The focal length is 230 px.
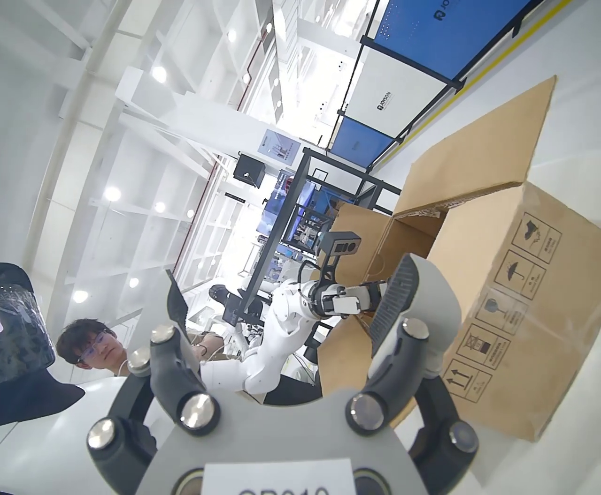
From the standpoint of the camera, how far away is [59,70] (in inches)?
108.24

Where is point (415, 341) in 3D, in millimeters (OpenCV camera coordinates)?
(38, 29, 70)

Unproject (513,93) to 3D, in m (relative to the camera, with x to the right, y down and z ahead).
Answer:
(1.560, -1.106, 1.435)

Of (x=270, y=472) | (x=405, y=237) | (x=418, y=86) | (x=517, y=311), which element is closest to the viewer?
(x=270, y=472)

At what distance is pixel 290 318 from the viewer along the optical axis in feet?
1.572

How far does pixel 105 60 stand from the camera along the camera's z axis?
2.980 m

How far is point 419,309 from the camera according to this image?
76 mm

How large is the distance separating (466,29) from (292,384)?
10.233 ft

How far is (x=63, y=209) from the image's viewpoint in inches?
126.89

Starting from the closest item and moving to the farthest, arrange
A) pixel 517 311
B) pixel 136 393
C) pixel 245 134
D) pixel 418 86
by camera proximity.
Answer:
pixel 136 393, pixel 517 311, pixel 418 86, pixel 245 134

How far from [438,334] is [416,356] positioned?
0.53 inches

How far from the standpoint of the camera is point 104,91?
10.081ft

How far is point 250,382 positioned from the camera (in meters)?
0.550

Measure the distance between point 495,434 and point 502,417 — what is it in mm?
108

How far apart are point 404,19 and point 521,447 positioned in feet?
9.512

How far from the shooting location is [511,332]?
7.97 inches

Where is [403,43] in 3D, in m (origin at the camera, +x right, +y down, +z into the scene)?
(1.084, -2.037, 2.079)

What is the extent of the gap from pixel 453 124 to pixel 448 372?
9.088ft

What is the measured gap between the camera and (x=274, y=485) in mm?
47

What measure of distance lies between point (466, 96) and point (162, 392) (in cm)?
309.8

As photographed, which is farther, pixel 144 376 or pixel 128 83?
pixel 128 83

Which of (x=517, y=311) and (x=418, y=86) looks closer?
(x=517, y=311)
